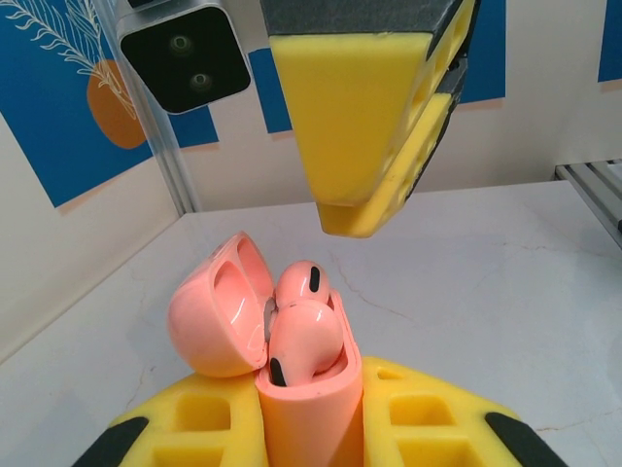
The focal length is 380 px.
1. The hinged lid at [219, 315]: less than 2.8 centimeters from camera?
no
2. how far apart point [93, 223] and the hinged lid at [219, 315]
68.3 centimeters
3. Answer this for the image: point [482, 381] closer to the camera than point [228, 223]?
yes
